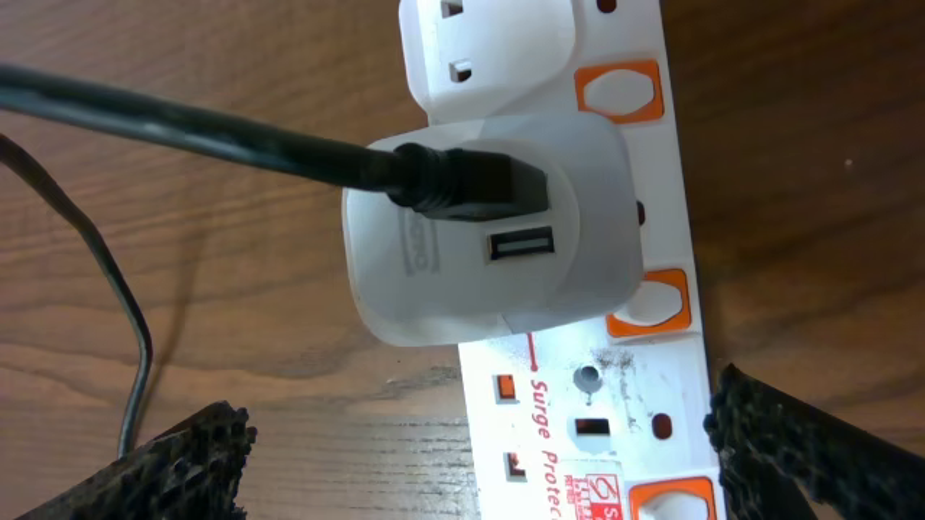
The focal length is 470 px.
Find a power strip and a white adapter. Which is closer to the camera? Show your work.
Power strip: pixel (588, 389), depth ≈ 12.4 cm
White adapter: pixel (457, 282), depth ≈ 9.9 cm
Compare the depths: 9.9 < 12.4
Closer to the camera: white adapter
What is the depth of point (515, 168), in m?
0.074
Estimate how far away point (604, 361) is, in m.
0.122
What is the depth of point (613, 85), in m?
0.120
